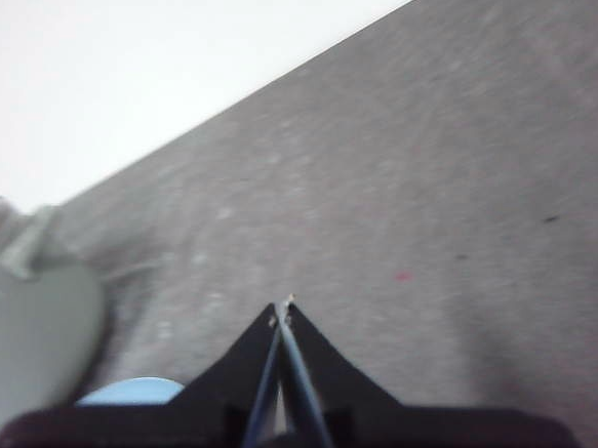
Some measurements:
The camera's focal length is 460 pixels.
Is the steamer at [17, 311] within a radius of 5.1 inches around the gripper fingertips? Answer yes or no. Answer: No
Estimate the sideways and vertical offset of the plate at [129, 391] from the gripper's line of sight. Answer: Approximately 4.1 inches to the left and 5.8 inches down.
Along the gripper's pointing direction, would the plate at [129, 391] lie beyond a 3 inches advance? Answer yes or no. Answer: Yes
